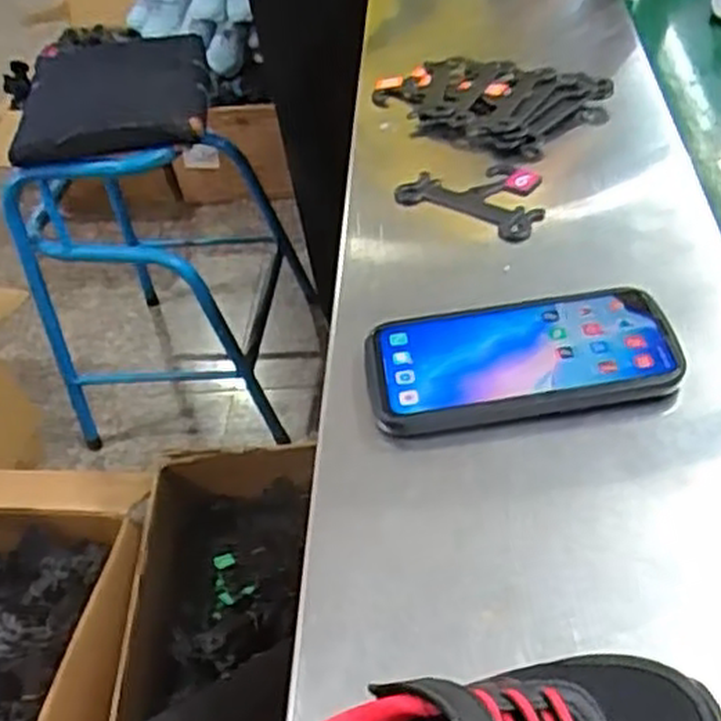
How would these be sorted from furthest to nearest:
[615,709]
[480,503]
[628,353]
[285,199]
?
[285,199] > [628,353] > [480,503] > [615,709]

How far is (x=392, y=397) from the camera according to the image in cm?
43.1

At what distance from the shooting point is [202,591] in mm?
1033

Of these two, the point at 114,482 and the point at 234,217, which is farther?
the point at 234,217

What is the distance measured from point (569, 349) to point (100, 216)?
60.67 inches

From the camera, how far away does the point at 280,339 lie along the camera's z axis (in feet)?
5.174

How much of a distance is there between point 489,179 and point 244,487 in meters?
0.665

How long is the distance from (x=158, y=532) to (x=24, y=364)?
65.1 centimetres

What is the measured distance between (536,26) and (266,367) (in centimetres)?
70.2

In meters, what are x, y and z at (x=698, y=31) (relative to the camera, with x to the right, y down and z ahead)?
(0.348, -0.338, 0.862)

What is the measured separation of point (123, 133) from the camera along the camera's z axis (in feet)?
3.558

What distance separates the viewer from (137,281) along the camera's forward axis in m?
1.746

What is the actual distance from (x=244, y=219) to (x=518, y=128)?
4.245ft

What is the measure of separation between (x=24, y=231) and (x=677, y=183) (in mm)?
936

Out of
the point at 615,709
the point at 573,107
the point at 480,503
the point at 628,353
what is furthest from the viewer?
the point at 573,107

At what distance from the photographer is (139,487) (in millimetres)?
1098

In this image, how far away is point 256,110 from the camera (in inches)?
67.71

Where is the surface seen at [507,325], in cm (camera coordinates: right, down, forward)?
(8.1, -1.9, 45.9)

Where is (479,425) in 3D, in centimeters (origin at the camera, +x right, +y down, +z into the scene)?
(6.1, 3.3, 42.0)

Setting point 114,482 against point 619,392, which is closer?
point 619,392

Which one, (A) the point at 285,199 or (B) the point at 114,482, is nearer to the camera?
(B) the point at 114,482

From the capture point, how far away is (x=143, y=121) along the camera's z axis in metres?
1.073

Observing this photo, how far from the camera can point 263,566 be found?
3.301ft
